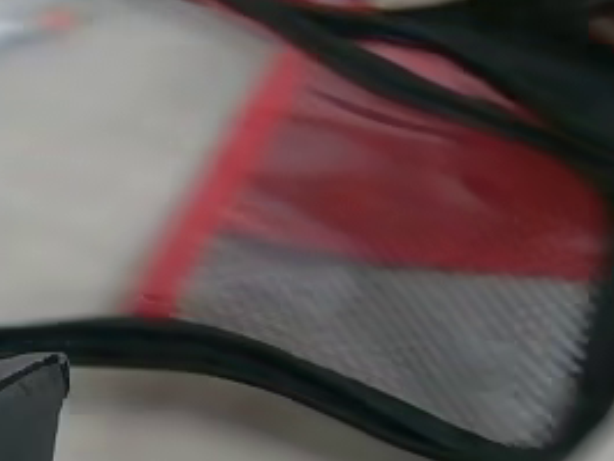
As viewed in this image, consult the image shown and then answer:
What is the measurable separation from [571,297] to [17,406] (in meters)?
0.159

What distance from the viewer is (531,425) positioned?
0.191 meters

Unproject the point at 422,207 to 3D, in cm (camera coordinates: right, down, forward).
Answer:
(3.0, -0.6, 23.4)

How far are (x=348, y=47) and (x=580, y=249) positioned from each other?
0.088 meters

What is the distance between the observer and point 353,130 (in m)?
0.249

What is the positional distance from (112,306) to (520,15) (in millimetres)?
153

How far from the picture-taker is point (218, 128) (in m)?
0.246

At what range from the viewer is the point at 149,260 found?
213 mm

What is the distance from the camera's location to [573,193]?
0.241m

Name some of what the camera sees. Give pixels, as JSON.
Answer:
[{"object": "open case", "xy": [316, 232]}]

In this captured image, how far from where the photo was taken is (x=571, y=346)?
207mm

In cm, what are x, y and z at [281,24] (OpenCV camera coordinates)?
(-0.7, -5.9, 26.8)

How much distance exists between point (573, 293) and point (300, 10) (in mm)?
117

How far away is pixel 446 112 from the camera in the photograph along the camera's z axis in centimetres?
25.6

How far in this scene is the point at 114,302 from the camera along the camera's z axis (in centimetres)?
20.4
